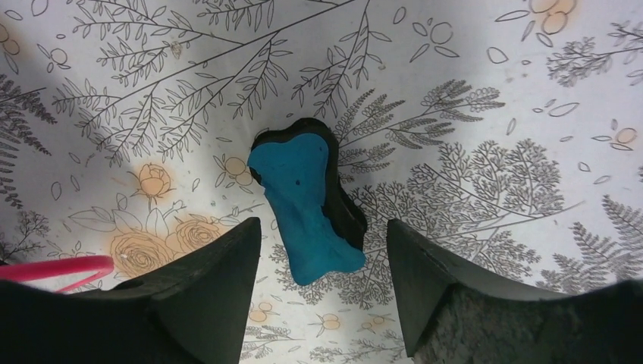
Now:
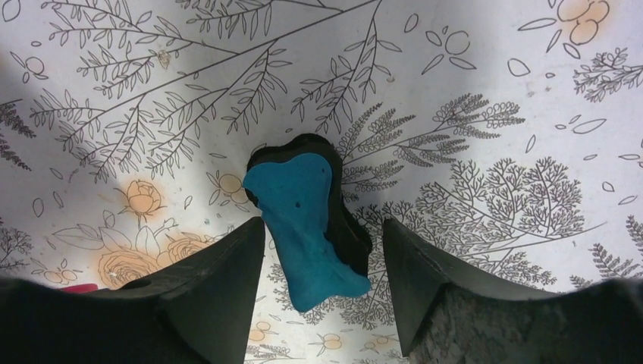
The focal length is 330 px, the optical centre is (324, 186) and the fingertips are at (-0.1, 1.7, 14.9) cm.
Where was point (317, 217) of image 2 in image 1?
[315, 193]
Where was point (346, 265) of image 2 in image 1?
[342, 239]
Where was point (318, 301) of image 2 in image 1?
[316, 276]
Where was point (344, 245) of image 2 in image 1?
[340, 221]
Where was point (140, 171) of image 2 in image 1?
[152, 154]
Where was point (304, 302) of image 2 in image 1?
[304, 276]
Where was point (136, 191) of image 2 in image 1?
[147, 174]
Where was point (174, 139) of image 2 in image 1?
[183, 125]
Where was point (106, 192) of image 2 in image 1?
[120, 175]
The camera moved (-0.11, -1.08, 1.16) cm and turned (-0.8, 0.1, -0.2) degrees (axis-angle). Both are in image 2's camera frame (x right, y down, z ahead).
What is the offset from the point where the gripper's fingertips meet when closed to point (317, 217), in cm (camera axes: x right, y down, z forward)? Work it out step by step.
Same point in image 1: (315, 193)
Lens distortion: small
Corrected for the turn = (315, 193) rotated by (0.8, -0.1, 0.2) degrees = (314, 188)
Parallax in y = 188 − 217 = -29 px
Pixels from centre = 188 − 186 = 2 px
Depth = (focal length × move down − pixels from centre × move ahead) / parallax = (330 × (-1.08) − 2 × 1.16) / (-29) = (-356.4 − 2.32) / (-29) = -358.72 / (-29) = 12.4 cm
Right of the camera = (x − centre x) × depth / focal length = (317 − 324) × 12.4 / 330 = -0.3 cm
Down from the camera = (y − centre y) × depth / focal length = (217 − 186) × 12.4 / 330 = 1.2 cm
Offset = (right, down, depth) − fingertips = (-0.3, 1.2, 12.4) − (-0.1, 1.7, 14.9) = (-0.2, -0.5, -2.5) cm
Would closing now pinch that exact spot? no
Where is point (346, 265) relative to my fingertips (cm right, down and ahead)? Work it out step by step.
Same point in image 1: (342, 239)
Lens distortion: small
Corrected for the turn = (342, 239) rotated by (0.8, -0.1, 0.2) degrees = (341, 234)
Parallax in y = 234 − 265 = -31 px
Pixels from centre = 234 − 186 = 48 px
Depth = (focal length × move down − pixels from centre × move ahead) / parallax = (330 × (-1.08) − 48 × 1.16) / (-31) = (-356.4 − 55.68) / (-31) = -412.08 / (-31) = 13.3 cm
Right of the camera = (x − centre x) × depth / focal length = (346 − 324) × 13.3 / 330 = 0.9 cm
Down from the camera = (y − centre y) × depth / focal length = (265 − 186) × 13.3 / 330 = 3.2 cm
Offset = (right, down, depth) − fingertips = (0.9, 3.2, 13.3) − (-0.1, 1.7, 14.9) = (1.0, 1.5, -1.6) cm
Would closing now pinch that exact spot? yes
